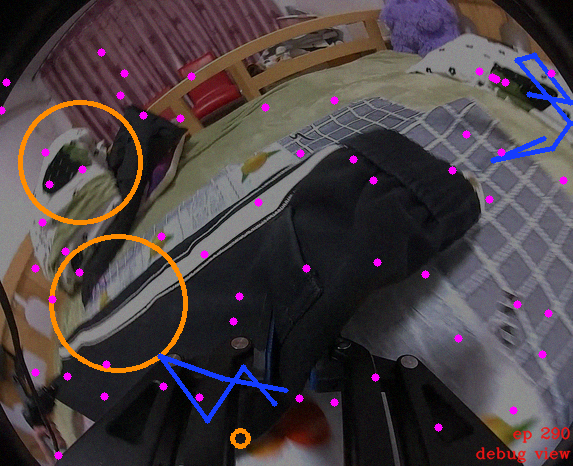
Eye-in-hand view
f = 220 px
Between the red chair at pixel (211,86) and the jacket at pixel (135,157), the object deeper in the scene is the red chair.
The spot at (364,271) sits 10 centimeters from the camera.
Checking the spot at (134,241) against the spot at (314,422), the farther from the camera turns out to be the spot at (134,241).
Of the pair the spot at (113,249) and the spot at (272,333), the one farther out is the spot at (113,249).
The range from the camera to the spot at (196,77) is 60 centimeters.
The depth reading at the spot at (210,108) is 130 centimeters.
